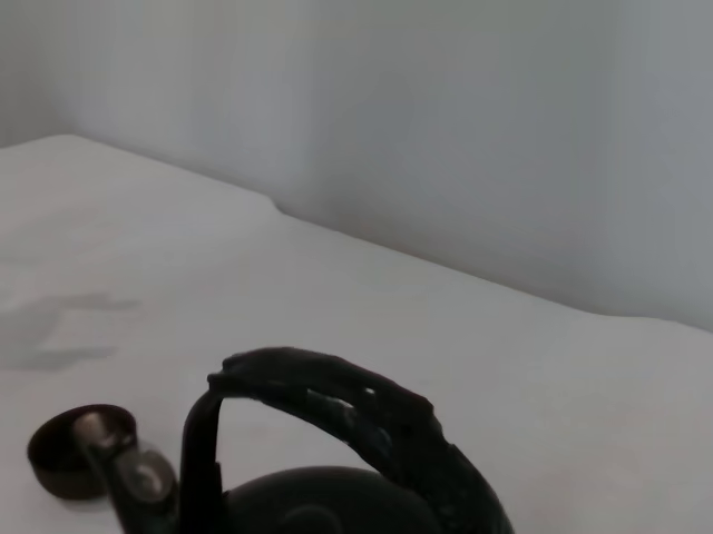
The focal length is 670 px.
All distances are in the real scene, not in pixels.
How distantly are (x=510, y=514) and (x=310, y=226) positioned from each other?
0.38m

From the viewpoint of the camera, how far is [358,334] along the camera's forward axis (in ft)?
1.58

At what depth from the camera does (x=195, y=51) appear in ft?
2.34

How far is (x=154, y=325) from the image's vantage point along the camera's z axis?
19.49 inches

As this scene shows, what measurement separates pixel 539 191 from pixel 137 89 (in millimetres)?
512

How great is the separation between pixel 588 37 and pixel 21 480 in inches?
17.28

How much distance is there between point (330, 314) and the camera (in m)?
0.51

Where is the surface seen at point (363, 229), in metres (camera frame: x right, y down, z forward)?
(0.000, -0.038, 0.656)

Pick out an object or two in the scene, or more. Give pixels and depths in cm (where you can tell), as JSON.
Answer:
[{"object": "teacup", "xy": [61, 451], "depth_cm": 35.6}, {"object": "handle", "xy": [347, 406]}]

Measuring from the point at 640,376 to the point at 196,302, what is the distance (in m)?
0.32

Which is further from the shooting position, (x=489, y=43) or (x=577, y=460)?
(x=489, y=43)

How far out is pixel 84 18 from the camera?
32.06 inches

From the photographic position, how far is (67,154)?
0.86 m

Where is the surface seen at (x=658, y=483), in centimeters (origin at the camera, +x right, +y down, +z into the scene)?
(15.2, 11.1, 35.1)

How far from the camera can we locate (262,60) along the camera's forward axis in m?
0.66

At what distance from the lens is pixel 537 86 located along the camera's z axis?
49.6 centimetres

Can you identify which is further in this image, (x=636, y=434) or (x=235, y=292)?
(x=235, y=292)
